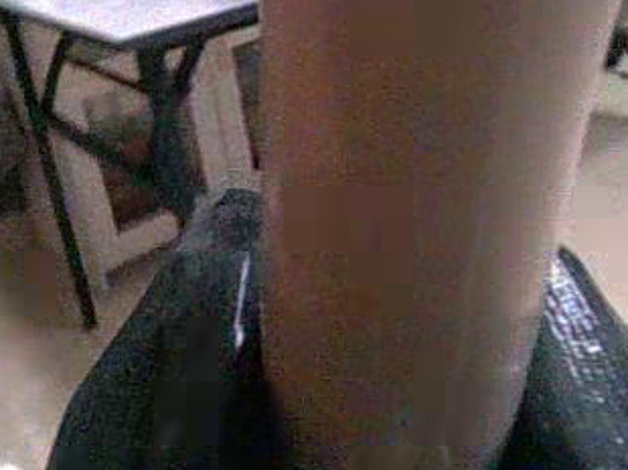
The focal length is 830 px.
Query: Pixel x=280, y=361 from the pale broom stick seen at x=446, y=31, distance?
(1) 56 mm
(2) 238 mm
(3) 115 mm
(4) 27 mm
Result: 4
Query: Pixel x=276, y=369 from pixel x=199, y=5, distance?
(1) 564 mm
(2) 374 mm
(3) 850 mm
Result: 3
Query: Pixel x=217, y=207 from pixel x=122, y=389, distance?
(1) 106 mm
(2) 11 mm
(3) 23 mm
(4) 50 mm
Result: 3
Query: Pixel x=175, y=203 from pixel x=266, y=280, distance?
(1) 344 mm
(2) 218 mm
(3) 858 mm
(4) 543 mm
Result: 3
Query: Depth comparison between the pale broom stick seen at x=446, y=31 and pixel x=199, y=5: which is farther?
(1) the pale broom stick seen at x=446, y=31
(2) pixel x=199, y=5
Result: 2
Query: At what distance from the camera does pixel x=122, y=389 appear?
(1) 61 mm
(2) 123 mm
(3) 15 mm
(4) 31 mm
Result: 1
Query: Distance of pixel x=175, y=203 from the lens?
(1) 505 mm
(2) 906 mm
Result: 2
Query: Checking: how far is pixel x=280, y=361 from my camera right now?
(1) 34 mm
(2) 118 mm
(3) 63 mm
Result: 3
